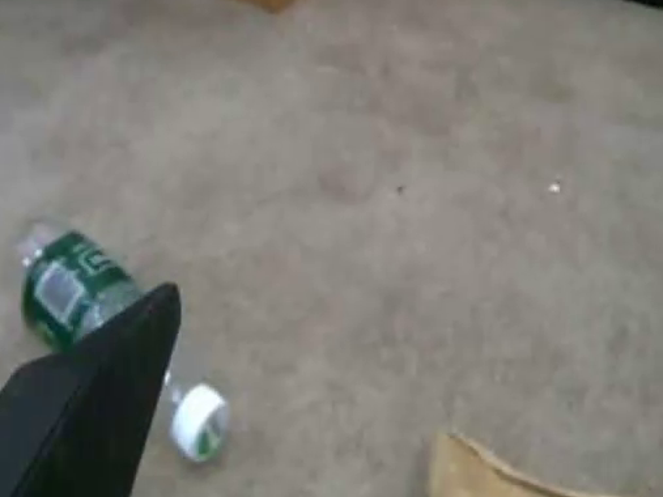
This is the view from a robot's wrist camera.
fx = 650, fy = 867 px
(1) Determine whether the surface at (446, 485) is positioned at a distance of less than 26 in from the camera.
A. No
B. Yes
Solution: B
(2) how far away is the surface at (109, 114) from the small green-labelled bottle seen at (79, 288)
A. 37.7 in
B. 12.0 in
C. 66.9 in
D. 21.3 in
Solution: B
(3) Would you say the small green-labelled bottle seen at (79, 288) is behind the surface at (49, 33), depth-wise, from the camera's view?
A. No
B. Yes
Solution: A
